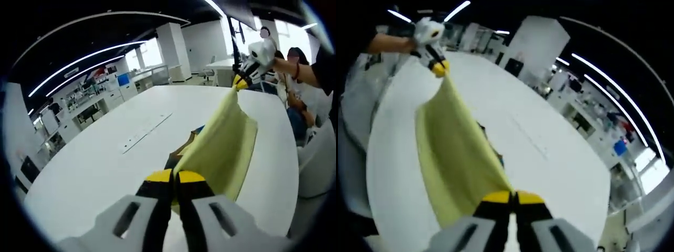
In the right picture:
1. Let me know the depth of the pillar at (x=533, y=48).
Options: 379.5 centimetres | 230.6 centimetres | 624.5 centimetres
230.6 centimetres
2. Any idea how far pixel (x=568, y=93) is from the garment at (x=454, y=159)?
Options: 463.5 centimetres | 240.4 centimetres
240.4 centimetres
3. What's the distance to pixel (x=477, y=173) from the camera position?
Options: 8.7 centimetres | 5.3 centimetres | 14.0 centimetres | 3.3 centimetres
14.0 centimetres
